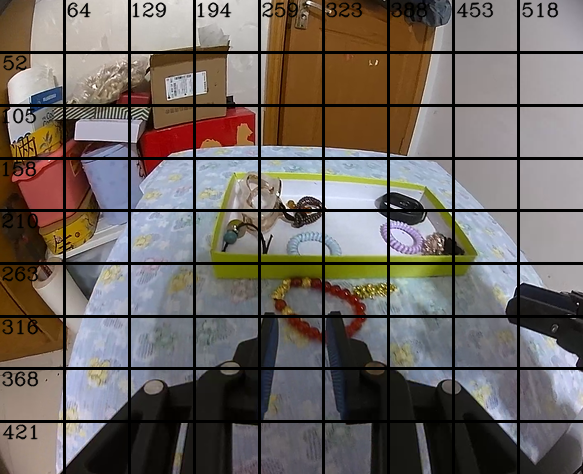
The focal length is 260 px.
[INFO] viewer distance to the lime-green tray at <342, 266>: 22.2 centimeters
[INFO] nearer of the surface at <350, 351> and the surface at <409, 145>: the surface at <350, 351>
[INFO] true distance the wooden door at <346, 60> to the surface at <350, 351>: 116.2 centimeters
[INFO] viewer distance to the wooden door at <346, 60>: 89.2 centimeters
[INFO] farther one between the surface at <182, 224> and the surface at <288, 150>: the surface at <288, 150>
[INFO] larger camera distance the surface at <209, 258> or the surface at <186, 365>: the surface at <209, 258>
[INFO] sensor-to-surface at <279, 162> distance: 42.4 centimeters
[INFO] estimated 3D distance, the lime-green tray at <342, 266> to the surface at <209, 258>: 12.9 centimeters
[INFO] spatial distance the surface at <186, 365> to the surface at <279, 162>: 34.9 centimeters
